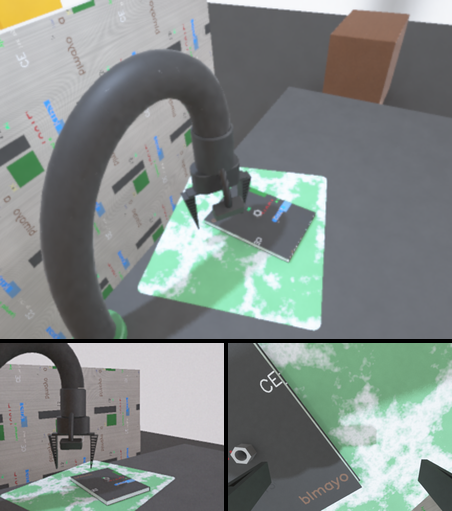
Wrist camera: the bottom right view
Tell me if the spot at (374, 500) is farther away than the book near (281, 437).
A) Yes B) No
A)
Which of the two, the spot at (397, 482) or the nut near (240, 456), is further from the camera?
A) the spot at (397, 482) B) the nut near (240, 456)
A)
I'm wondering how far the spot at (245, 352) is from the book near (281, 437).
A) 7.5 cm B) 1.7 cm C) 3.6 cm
A)
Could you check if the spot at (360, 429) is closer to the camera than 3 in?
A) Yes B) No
B)
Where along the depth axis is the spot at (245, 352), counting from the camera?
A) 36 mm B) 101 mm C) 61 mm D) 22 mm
B)
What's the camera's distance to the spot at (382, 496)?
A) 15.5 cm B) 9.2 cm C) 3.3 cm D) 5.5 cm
A)
